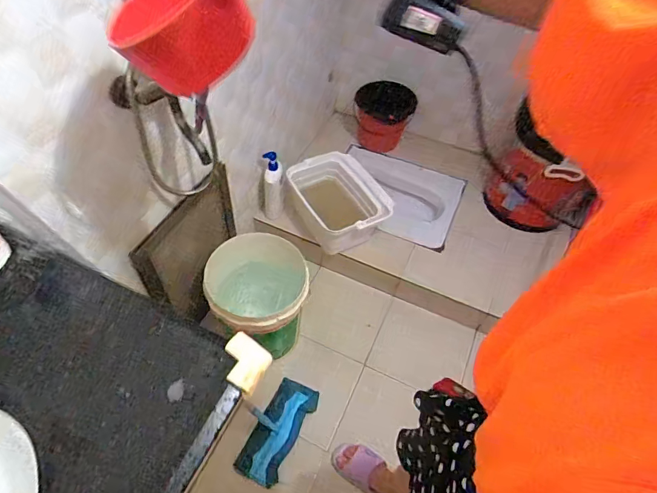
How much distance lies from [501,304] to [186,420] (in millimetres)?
1158

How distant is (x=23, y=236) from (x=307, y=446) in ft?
3.154

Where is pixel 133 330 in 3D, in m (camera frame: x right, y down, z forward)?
(-0.253, 0.109, 0.512)

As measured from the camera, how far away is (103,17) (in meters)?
0.662

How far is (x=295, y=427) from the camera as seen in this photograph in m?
1.231

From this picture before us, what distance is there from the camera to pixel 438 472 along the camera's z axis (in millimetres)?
539

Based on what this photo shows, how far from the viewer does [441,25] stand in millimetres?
359

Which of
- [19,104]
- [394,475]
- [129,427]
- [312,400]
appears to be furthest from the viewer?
[312,400]

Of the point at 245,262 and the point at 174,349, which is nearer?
the point at 174,349

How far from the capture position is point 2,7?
551 mm

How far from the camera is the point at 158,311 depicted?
53.4 cm

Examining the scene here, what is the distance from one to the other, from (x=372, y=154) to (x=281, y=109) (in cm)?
48.8

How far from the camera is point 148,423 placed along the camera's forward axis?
45.7 centimetres

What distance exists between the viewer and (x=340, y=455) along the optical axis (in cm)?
119.1

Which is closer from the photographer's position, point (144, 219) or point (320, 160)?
point (144, 219)

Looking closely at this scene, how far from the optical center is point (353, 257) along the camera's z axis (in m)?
1.521

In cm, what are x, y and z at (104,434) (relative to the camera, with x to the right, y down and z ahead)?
(-25.6, 21.5, 44.7)

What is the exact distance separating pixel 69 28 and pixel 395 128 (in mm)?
1357

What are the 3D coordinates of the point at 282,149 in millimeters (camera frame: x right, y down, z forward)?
(-189, -394, 1658)

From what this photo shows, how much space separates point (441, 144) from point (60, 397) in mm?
1709

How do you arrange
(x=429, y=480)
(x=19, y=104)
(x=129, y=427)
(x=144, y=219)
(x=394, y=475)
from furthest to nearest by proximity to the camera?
(x=394, y=475) > (x=144, y=219) > (x=19, y=104) > (x=429, y=480) > (x=129, y=427)

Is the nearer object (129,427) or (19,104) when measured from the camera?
(129,427)

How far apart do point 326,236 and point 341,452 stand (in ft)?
2.312
